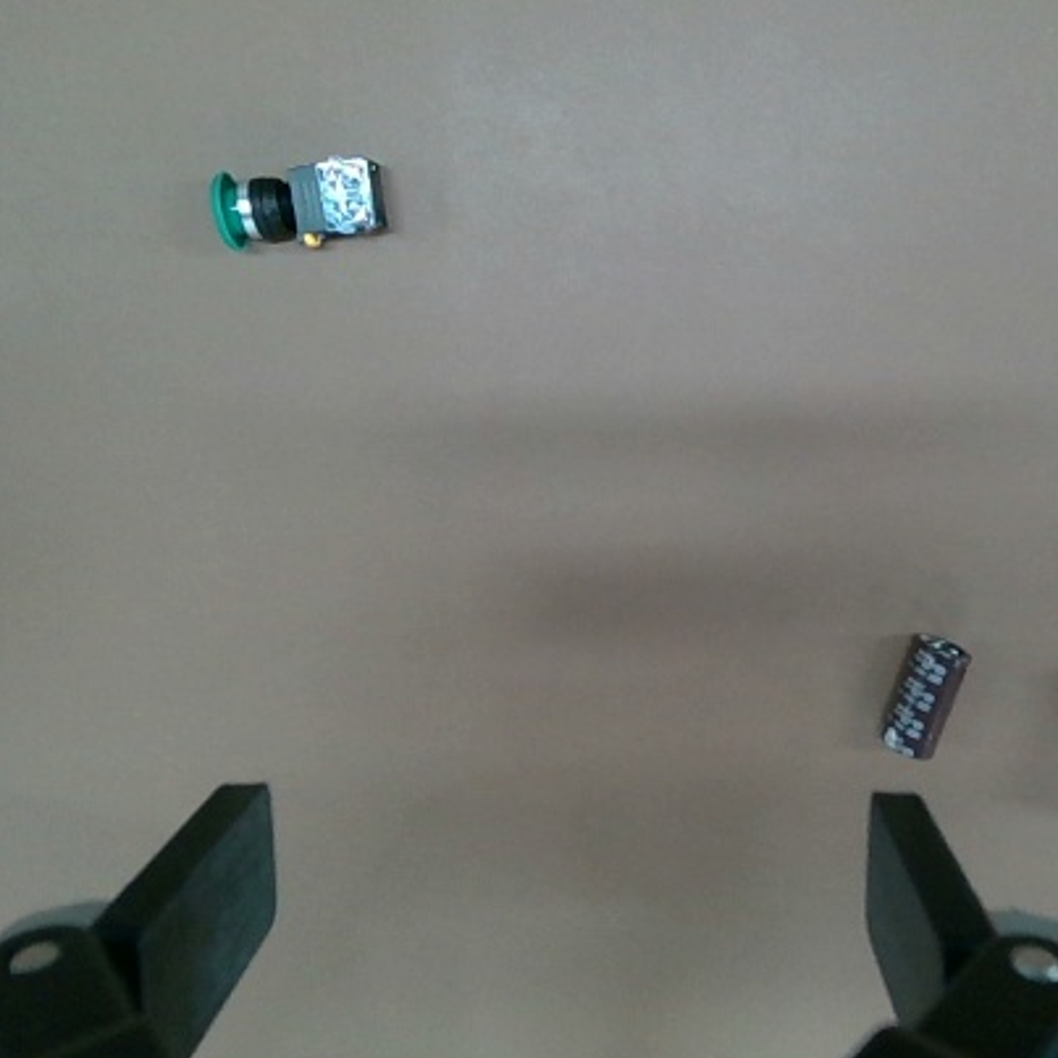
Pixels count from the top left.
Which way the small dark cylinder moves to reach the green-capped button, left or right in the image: left.
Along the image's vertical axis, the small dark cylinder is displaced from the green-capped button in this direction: down.
